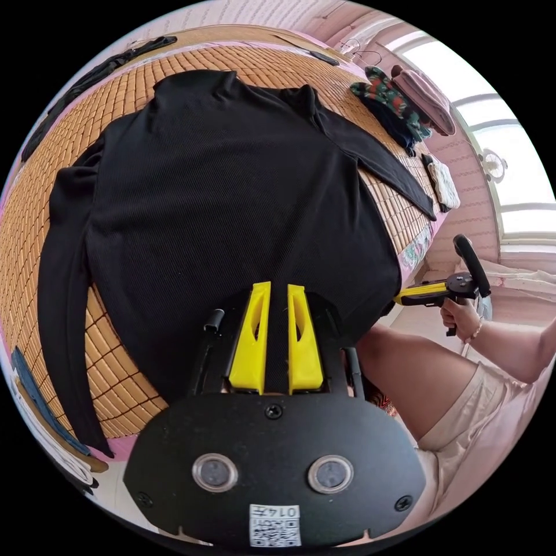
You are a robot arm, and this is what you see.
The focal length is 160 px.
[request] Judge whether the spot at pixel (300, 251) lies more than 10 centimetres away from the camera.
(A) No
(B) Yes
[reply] B
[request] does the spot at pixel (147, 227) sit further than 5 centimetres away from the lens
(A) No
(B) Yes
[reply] B
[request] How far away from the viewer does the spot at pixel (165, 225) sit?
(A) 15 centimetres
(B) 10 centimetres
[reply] A
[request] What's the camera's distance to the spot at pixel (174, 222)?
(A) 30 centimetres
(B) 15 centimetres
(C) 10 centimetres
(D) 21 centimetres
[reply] B
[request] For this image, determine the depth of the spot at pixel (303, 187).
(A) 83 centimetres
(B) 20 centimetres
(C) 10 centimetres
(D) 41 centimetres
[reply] B
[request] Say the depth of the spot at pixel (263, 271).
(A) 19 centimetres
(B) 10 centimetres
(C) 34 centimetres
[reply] A
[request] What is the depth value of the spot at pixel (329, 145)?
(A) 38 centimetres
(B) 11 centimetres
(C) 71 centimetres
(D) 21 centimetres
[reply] D
